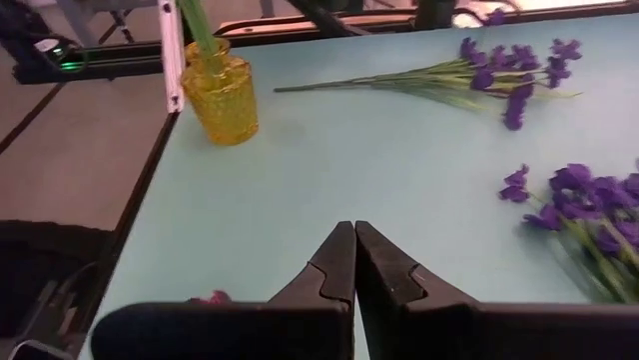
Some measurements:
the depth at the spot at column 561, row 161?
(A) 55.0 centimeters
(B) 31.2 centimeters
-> B
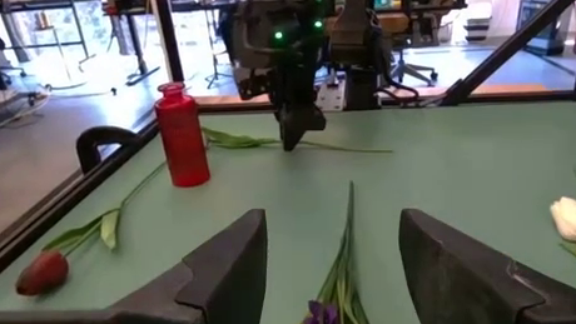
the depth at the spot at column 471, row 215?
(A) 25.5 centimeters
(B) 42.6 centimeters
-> B
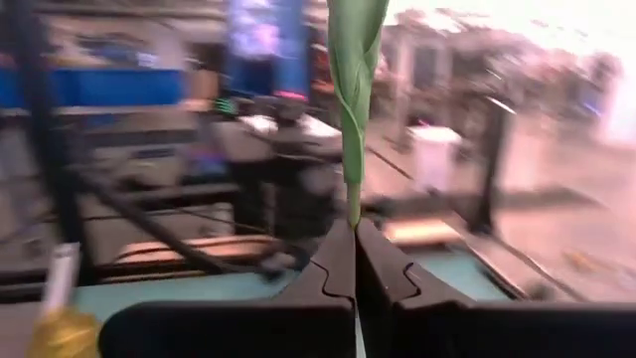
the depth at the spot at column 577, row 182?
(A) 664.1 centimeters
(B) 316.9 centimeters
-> B
